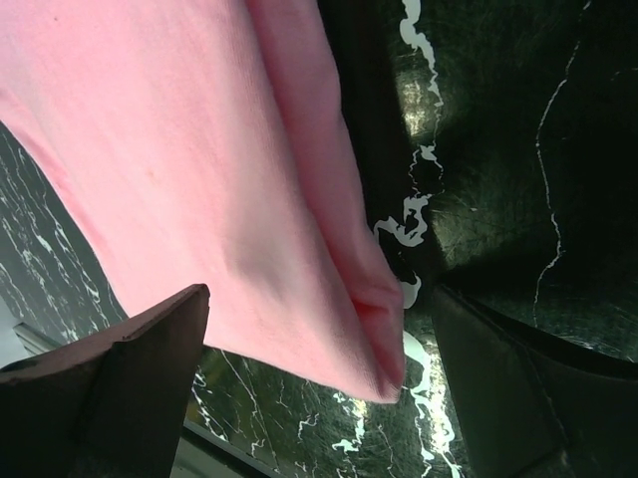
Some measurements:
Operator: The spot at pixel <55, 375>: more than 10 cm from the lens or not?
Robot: No
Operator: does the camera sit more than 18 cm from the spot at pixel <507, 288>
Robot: No
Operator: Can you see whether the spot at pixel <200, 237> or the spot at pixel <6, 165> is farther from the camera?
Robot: The spot at pixel <6, 165>
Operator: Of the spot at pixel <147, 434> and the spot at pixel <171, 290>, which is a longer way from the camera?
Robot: The spot at pixel <171, 290>
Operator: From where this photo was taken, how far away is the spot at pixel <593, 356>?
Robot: Approximately 8.0 cm
